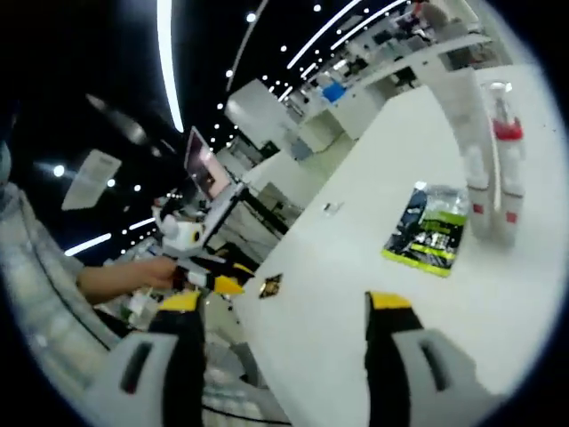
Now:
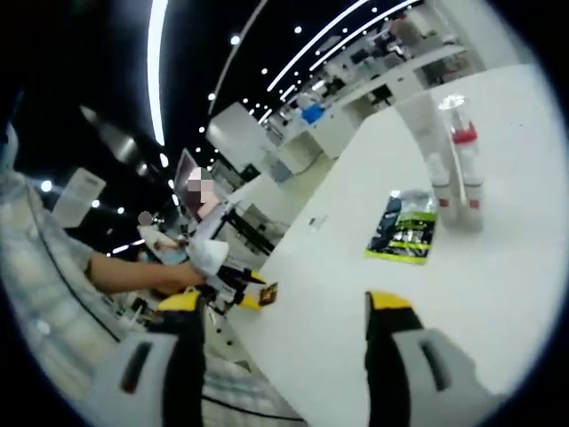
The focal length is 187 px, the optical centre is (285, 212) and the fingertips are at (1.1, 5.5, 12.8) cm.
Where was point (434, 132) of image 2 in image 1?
[473, 118]
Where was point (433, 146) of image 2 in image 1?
[472, 136]
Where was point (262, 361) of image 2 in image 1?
[263, 355]
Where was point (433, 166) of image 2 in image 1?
[471, 164]
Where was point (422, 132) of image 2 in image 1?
[460, 119]
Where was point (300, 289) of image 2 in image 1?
[306, 282]
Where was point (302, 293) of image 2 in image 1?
[308, 286]
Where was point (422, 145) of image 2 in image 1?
[459, 134]
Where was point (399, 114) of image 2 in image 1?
[432, 92]
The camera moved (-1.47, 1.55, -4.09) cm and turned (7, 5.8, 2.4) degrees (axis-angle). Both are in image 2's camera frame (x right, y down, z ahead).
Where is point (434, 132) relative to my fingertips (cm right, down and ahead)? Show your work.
In image 1: (473, 118)
Lens distortion: too large to triangulate
Depth ≈ 15.1 cm
Right of the camera ≈ 17.5 cm
Down from the camera ≈ -9.4 cm
From the fingertips = (right, down, depth) - fingertips = (17.5, -9.4, 15.1) - (1.1, 5.5, 12.8) = (16.4, -14.9, 2.3) cm
Between the fingers? no
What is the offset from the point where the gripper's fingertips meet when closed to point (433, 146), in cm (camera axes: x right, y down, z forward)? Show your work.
In image 1: (472, 136)
Lens distortion: too large to triangulate
Depth ≈ 16.2 cm
Right of the camera ≈ 18.0 cm
Down from the camera ≈ -8.0 cm
From the fingertips = (right, down, depth) - fingertips = (18.0, -8.0, 16.2) - (1.1, 5.5, 12.8) = (16.9, -13.5, 3.4) cm
Between the fingers? no
